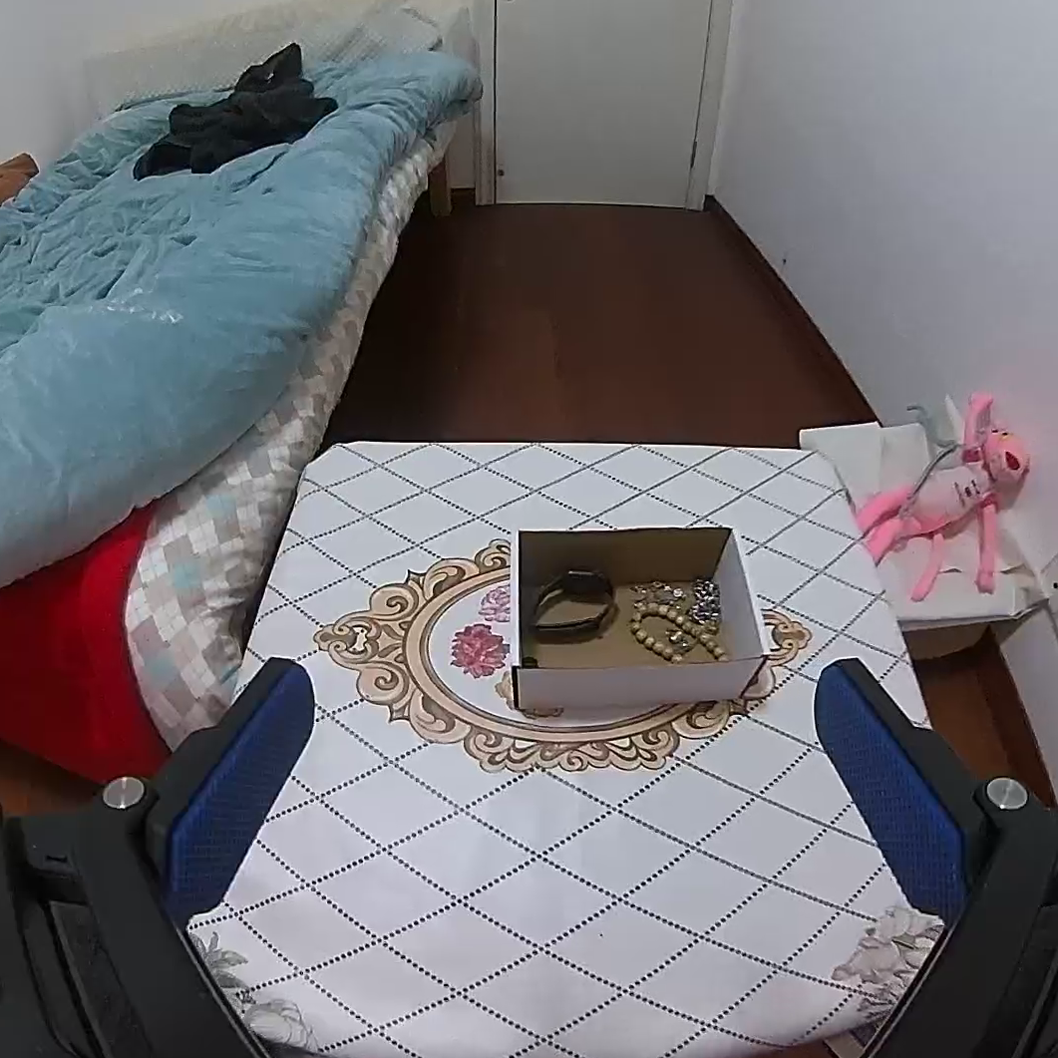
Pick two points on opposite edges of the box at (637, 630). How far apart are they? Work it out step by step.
True size ≈ 13.8 cm
Edges: (635, 529), (640, 707)
Size in the image = √((640 - 635)² + (707 - 529)²) = 178 px
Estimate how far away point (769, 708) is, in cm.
44.1
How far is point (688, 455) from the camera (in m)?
0.639
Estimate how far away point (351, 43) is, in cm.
158.9
